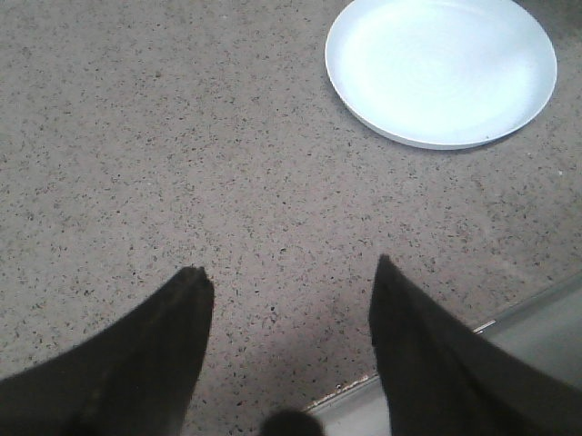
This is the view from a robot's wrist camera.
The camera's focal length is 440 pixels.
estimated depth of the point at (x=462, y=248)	308 mm
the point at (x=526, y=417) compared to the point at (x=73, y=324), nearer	the point at (x=526, y=417)
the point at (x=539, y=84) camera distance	358 mm
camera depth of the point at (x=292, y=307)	295 mm
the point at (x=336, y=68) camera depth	378 mm
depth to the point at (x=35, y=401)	62 mm
